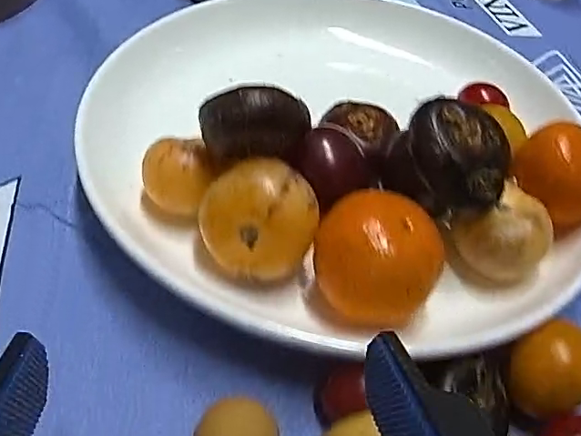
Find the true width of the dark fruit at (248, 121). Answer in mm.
That'd be about 25 millimeters.
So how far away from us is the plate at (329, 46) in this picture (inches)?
Roughly 13.2 inches.
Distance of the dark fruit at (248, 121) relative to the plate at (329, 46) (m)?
It's about 0.170 meters.
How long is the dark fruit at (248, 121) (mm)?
I'd say 40 millimeters.
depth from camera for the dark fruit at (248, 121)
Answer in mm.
Depth: 193 millimeters.
